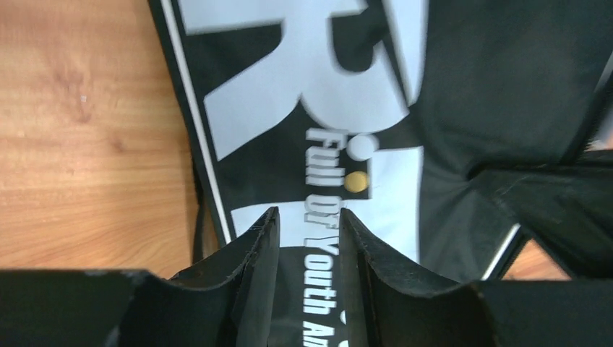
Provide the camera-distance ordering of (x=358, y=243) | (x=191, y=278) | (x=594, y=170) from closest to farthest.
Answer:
(x=191, y=278) < (x=358, y=243) < (x=594, y=170)

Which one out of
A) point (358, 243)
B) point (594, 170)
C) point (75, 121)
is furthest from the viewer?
point (75, 121)

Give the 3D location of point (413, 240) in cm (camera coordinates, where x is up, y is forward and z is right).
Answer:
(-3.5, 17.3, 5.6)

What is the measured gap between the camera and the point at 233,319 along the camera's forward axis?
0.062m

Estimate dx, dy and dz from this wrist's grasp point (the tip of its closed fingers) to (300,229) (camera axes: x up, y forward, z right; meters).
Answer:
(-0.012, 0.024, -0.005)

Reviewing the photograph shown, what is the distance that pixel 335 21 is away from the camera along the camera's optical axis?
0.131 metres

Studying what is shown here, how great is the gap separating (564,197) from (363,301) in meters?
0.111

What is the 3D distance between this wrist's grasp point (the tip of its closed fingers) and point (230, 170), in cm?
4.9

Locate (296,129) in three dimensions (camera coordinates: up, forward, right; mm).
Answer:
(23, 152, -7)

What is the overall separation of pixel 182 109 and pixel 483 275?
0.194 metres

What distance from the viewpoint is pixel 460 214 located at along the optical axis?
17.2 cm

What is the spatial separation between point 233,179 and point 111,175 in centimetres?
6.6

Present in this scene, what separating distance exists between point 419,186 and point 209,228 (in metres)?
0.133

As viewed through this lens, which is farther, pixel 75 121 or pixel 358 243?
pixel 75 121

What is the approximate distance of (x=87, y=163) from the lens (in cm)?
15.9

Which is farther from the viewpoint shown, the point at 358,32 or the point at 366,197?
the point at 366,197

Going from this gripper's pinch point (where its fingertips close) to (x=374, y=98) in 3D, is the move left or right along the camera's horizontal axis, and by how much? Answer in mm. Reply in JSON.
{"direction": "right", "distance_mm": 30}

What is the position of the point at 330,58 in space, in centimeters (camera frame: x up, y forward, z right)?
(5.2, 13.7, 0.8)

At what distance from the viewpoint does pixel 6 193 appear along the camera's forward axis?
149 mm

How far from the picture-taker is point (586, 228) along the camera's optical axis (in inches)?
5.29

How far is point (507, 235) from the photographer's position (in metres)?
0.171

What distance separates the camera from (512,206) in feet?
0.493

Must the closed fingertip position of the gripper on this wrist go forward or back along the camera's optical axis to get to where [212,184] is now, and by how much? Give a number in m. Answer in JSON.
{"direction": "forward", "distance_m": 0.019}

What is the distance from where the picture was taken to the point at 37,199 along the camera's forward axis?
0.510 feet

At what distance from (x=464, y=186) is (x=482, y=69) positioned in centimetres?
5.9

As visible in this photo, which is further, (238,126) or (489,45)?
(238,126)

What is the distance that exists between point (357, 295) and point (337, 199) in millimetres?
72
